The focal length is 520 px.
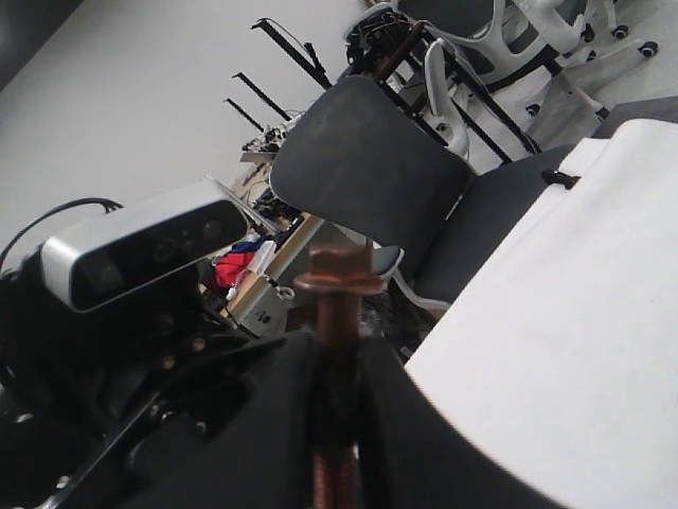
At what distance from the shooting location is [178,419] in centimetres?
17.3

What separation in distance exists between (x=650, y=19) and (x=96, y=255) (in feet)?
9.72

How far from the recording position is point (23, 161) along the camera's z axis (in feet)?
12.41

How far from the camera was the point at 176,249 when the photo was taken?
20.2 centimetres

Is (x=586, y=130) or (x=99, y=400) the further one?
(x=586, y=130)

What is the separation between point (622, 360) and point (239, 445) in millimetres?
481

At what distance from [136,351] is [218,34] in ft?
13.38

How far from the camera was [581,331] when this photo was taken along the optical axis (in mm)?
525

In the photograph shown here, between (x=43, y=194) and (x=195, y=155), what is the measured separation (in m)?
1.11

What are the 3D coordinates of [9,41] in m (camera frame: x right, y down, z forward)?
(-2.337, -1.335, 3.677)

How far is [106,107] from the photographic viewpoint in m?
3.87

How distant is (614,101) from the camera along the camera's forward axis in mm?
2247

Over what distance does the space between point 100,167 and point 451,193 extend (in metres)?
3.09

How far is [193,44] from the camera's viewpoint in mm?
3894

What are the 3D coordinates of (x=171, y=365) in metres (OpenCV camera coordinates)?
(-0.062, 0.049, 0.191)

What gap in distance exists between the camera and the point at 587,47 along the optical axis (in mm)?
2610

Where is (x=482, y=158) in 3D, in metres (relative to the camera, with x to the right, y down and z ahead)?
(0.738, -0.380, 2.705)

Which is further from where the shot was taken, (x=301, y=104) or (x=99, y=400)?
(x=301, y=104)

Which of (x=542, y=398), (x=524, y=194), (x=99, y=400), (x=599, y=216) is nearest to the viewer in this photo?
(x=99, y=400)

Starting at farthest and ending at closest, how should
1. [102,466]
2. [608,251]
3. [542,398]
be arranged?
[608,251], [542,398], [102,466]

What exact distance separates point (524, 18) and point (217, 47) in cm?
245.9

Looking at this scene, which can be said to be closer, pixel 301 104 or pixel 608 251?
pixel 608 251

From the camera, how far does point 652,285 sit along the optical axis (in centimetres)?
49.6
